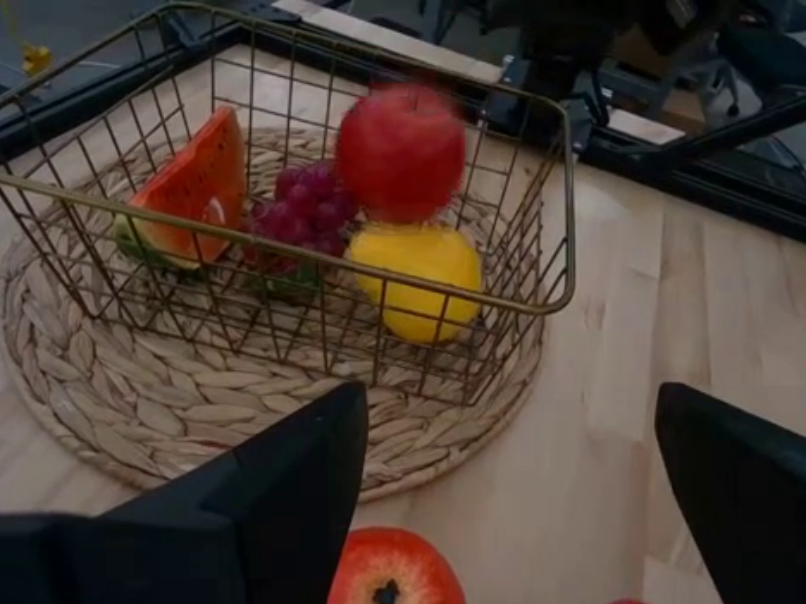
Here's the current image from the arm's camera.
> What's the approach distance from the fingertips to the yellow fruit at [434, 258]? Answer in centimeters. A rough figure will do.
24cm
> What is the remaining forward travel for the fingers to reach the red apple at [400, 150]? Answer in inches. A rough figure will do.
9in
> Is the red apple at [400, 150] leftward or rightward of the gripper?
Left
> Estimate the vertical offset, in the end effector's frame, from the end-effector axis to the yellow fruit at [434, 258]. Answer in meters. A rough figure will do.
Down by 0.03m
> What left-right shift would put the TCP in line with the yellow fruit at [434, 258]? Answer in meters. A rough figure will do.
Left by 0.03m
